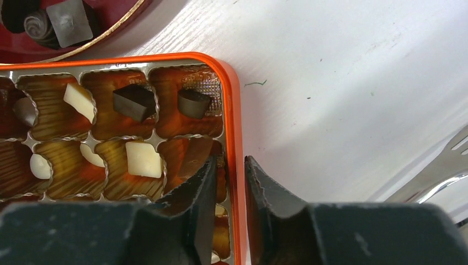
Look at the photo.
Assuming x increases rightward, does the orange box located at (16, 73) have a smaller x-coordinate than the image's centre pixel?
yes
Turning the picture 90 degrees anticlockwise into portrait, which half would hold the orange box located at (16, 73), the bottom or top?
bottom
